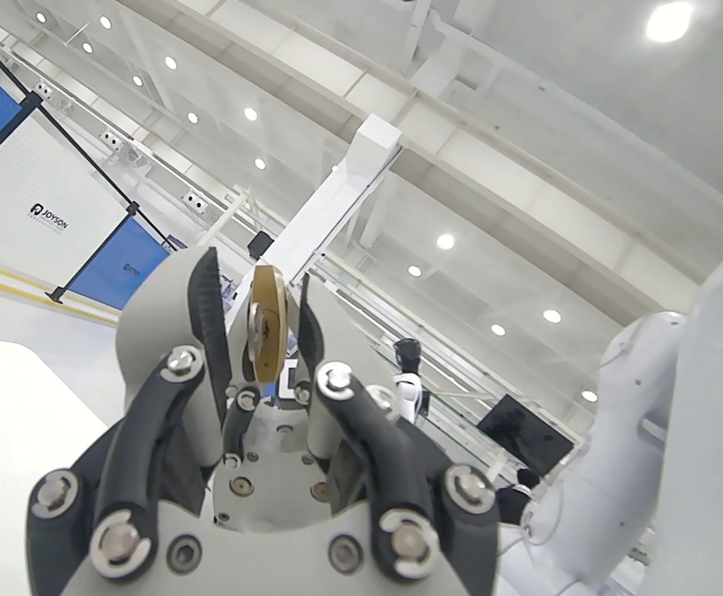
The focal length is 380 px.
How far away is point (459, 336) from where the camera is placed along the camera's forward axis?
874.1cm

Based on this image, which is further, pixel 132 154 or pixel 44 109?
pixel 132 154

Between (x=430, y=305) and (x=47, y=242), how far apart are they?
7.367 m

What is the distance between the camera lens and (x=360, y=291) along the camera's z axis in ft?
28.238

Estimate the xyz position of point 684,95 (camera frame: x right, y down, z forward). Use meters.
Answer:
(4.118, -2.577, 5.316)

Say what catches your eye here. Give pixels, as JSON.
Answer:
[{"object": "lock", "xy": [265, 327]}]

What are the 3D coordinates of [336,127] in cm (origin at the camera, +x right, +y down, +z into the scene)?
(-45.2, -321.3, 711.4)

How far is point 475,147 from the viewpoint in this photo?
22.155ft

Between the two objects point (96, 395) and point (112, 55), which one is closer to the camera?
point (96, 395)

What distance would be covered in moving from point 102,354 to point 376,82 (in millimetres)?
6383

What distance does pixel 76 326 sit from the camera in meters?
2.756

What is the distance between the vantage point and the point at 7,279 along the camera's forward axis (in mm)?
2315

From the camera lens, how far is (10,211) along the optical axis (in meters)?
2.057

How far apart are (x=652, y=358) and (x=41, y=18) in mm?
11044

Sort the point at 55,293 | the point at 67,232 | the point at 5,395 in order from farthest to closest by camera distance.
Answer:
1. the point at 55,293
2. the point at 67,232
3. the point at 5,395

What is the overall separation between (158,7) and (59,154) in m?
6.934

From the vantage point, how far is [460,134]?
674.0cm

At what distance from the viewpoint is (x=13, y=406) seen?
41.9 centimetres
